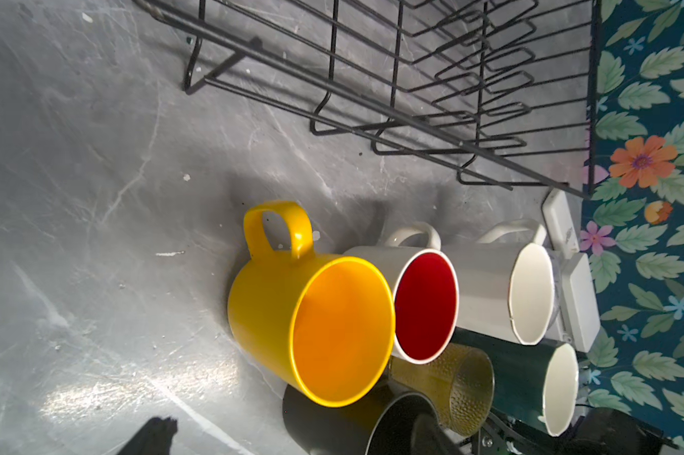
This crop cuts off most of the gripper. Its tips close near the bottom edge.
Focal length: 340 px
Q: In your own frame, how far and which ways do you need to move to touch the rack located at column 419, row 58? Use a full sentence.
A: Along the gripper's own axes, the rack is offset from the fingertips by 143 millimetres right, 93 millimetres up and 354 millimetres forward.
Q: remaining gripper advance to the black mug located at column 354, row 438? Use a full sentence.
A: Only counting the approach direction, the black mug located at column 354, row 438 is forward of the fingertip plane by 84 millimetres.
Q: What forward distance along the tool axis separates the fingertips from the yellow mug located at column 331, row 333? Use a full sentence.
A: Looking down the gripper's axis, the fingertips are behind the yellow mug located at column 331, row 333 by 131 millimetres.
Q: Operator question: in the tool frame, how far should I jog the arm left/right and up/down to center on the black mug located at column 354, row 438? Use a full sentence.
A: The sideways and vertical offset from the gripper's axis to the black mug located at column 354, row 438 is 43 millimetres right and 121 millimetres down.
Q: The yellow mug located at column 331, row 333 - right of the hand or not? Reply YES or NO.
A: YES
